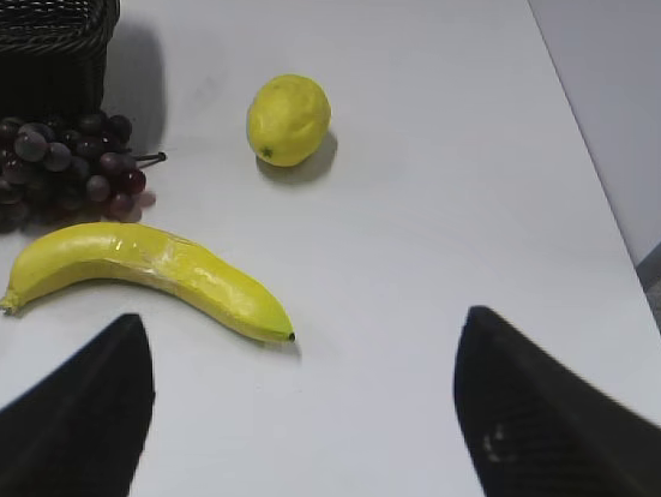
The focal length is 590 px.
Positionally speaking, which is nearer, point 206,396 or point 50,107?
point 206,396

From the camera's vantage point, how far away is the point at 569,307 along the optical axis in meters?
0.41

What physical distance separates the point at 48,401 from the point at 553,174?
0.47m

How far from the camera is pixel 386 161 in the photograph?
18.76 inches

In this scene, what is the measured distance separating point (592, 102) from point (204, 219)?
344 mm

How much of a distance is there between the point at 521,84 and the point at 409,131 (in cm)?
13.2

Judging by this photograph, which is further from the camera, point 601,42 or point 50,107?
point 601,42

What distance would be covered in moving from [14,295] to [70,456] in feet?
1.05

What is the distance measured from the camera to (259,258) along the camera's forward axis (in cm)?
41.0

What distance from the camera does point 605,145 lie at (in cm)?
49.2

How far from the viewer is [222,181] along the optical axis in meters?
0.45

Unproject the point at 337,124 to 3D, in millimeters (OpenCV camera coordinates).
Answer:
(6, -105, 496)

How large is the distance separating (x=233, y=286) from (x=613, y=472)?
0.30m

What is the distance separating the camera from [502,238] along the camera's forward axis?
44.2 centimetres

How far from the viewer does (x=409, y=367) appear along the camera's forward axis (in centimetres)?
37.4

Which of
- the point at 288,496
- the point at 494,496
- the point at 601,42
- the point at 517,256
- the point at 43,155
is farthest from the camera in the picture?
the point at 601,42

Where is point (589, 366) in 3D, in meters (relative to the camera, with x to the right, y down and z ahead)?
(0.167, 0.076, 0.388)

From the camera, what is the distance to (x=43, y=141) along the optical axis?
1.217 feet

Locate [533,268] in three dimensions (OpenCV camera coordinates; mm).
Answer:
(145, 14, 429)

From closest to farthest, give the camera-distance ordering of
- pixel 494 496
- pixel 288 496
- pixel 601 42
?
pixel 494 496 → pixel 288 496 → pixel 601 42

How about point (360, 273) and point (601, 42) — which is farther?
point (601, 42)

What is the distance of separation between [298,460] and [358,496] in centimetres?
3.8

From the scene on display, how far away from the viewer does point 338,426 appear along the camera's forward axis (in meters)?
0.35
